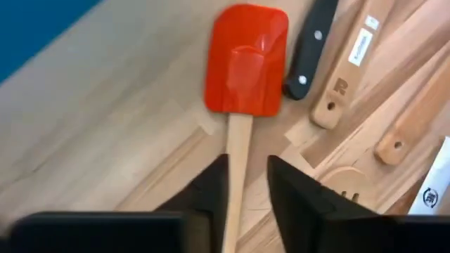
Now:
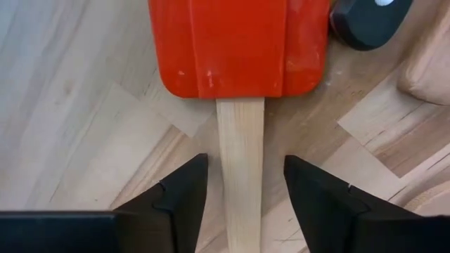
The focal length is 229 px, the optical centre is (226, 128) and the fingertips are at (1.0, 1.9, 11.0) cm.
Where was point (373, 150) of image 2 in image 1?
[301, 152]
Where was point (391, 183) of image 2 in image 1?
[310, 171]
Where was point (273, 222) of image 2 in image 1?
[248, 196]
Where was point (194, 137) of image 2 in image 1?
[211, 135]
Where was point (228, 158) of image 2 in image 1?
[231, 148]
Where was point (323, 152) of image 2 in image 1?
[278, 150]
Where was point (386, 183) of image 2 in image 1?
[308, 171]
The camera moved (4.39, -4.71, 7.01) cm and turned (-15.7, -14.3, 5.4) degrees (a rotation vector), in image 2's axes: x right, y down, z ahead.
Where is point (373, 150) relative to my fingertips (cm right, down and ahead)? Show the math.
In image 1: (301, 152)
Lens distortion: small
With the camera's turn undone = (301, 152) rotated by (15.7, 14.3, -5.4) degrees = (373, 76)
Parallax in y = 76 - 150 = -74 px
Pixels from centre = 76 - 128 = -52 px
Depth = (focal length · move down - pixels from centre · move ahead) / parallax = (229 · (-4.71) - (-52) · 7.01) / (-74) = (-1078.59 - (-364.52)) / (-74) = -714.07 / (-74) = 9.6 cm
Right of the camera = (x - centre x) · depth / focal length = (373 - 226) · 9.6 / 229 = 6.2 cm
Down from the camera = (y - centre y) · depth / focal length = (150 - 128) · 9.6 / 229 = 0.9 cm
Offset = (right, down, depth) - fingertips = (6.2, 0.9, 9.6) - (1.0, 1.9, 11.0) = (5.2, -1.0, -1.4) cm
Would the fingertips close on that exact spot? no
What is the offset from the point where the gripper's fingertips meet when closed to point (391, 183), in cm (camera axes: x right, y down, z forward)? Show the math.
In image 1: (310, 171)
Lens distortion: small
With the camera's turn undone = (310, 171) rotated by (15.7, 14.3, -5.4) degrees = (383, 97)
Parallax in y = 97 - 183 = -86 px
Pixels from centre = 97 - 128 = -31 px
Depth = (focal length · move down - pixels from centre · move ahead) / parallax = (229 · (-4.71) - (-31) · 7.01) / (-86) = (-1078.59 - (-217.31)) / (-86) = -861.28 / (-86) = 10.0 cm
Right of the camera = (x - centre x) · depth / focal length = (391 - 226) · 10.0 / 229 = 7.2 cm
Down from the camera = (y - centre y) · depth / focal length = (183 - 128) · 10.0 / 229 = 2.4 cm
Offset = (right, down, depth) - fingertips = (7.2, 2.4, 10.0) - (1.0, 1.9, 11.0) = (6.2, 0.5, -1.0) cm
Would the fingertips close on that exact spot? no
